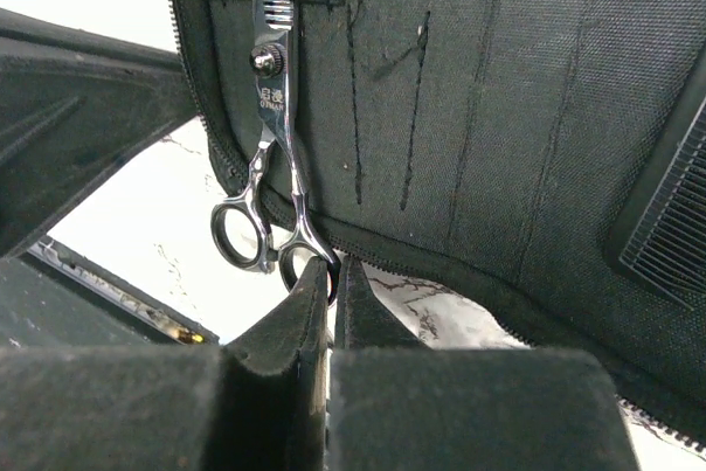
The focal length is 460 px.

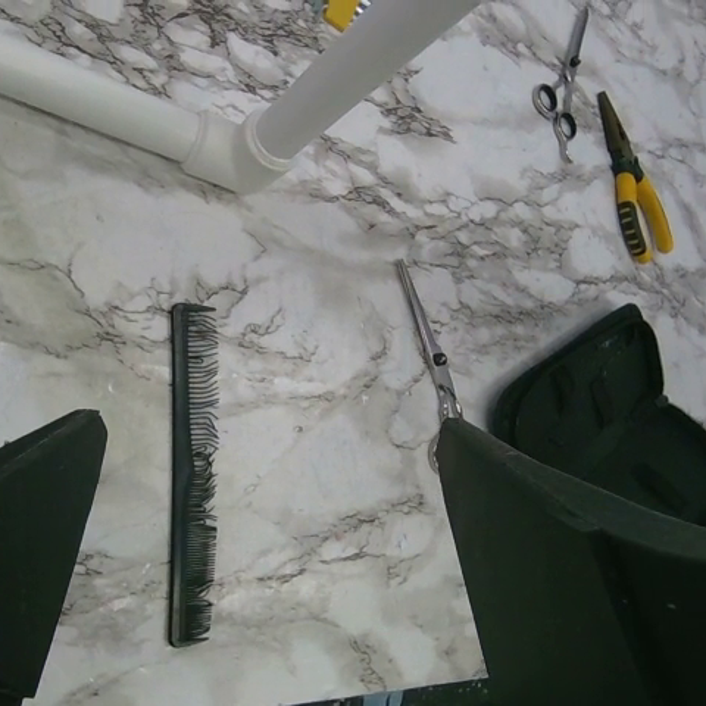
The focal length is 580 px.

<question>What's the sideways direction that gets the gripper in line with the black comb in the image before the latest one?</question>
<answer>right</answer>
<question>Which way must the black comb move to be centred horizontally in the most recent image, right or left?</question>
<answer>right</answer>
